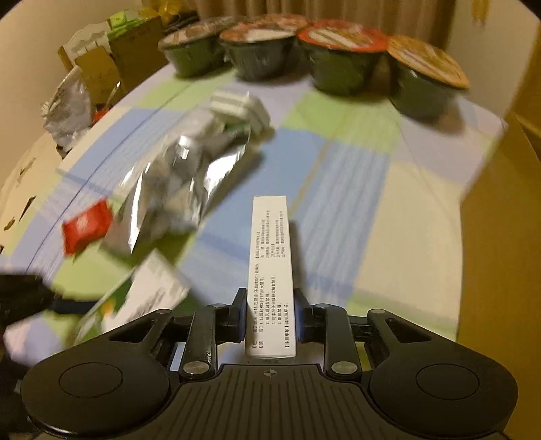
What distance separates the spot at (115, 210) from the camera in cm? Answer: 25.3 cm
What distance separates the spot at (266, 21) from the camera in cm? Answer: 33.5 cm
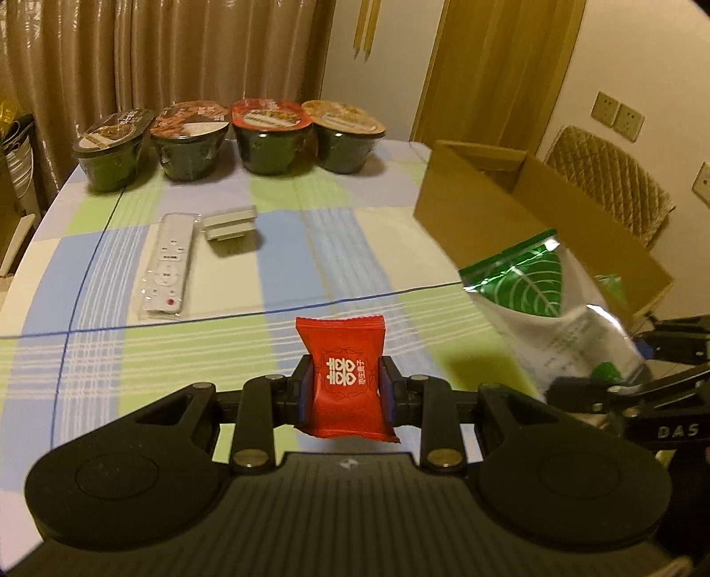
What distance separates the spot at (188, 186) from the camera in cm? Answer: 45.7 cm
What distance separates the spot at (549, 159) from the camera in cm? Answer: 81.2 cm
